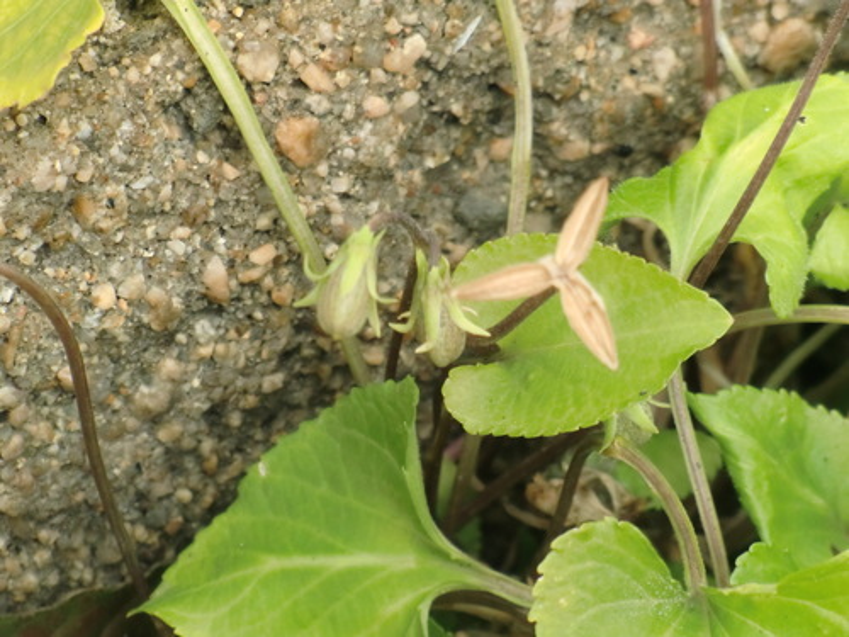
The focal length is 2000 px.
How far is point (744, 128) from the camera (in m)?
0.19
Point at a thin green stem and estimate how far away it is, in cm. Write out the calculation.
Location: (698, 479)
Endpoints: (673, 374), (724, 586)
Size in the image = sqrt((724 - 673)^2 + (586 - 374)^2) = 218 px
Physical size: about 2.0 cm
Depth = focal length * physical size / size in the image = 2000 * 2.0 / 218 = 18.3 cm
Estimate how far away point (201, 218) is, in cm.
18.5
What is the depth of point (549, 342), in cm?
17.8
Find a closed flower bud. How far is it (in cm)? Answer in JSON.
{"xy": [437, 315], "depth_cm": 16.8}
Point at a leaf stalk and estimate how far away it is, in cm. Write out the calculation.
Location: (669, 510)
Endpoints: (620, 439), (707, 583)
Size in the image = sqrt((707 - 620)^2 + (583 - 439)^2) = 168 px
Physical size: about 1.5 cm
Depth = focal length * physical size / size in the image = 2000 * 1.5 / 168 = 17.9 cm
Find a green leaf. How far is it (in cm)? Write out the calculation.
Location: (559, 357)
Endpoints: (444, 391), (708, 299)
Size in the image = sqrt((708 - 444)^2 + (391 - 299)^2) = 280 px
Physical size: about 2.4 cm
Depth = focal length * physical size / size in the image = 2000 * 2.4 / 280 = 17.1 cm
